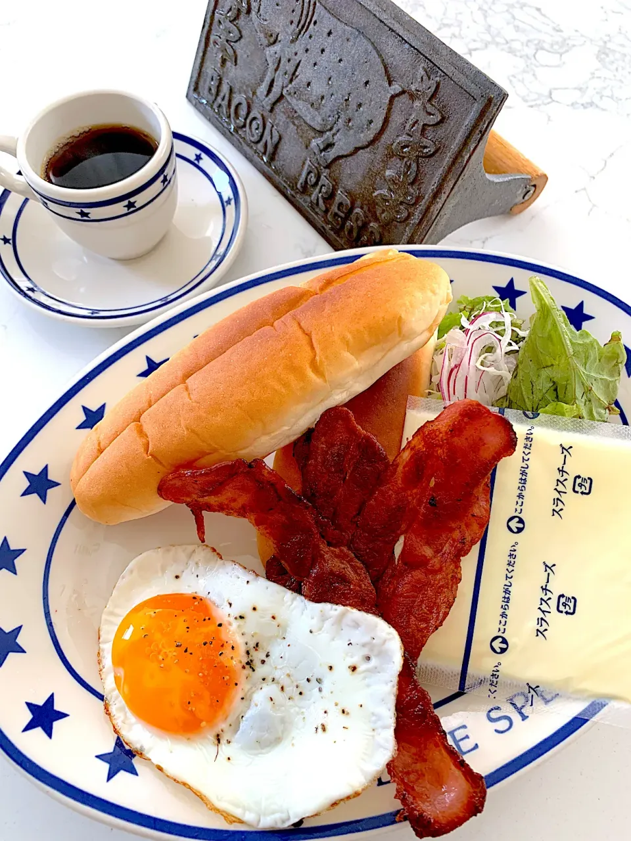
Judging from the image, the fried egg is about 104 mm long.
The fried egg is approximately 71 mm in width.
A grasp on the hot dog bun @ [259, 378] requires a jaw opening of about 46 mm.
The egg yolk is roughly 41 mm across.
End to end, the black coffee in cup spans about 46 mm.
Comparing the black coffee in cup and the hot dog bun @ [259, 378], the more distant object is the black coffee in cup.
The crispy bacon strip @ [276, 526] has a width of 27 mm.
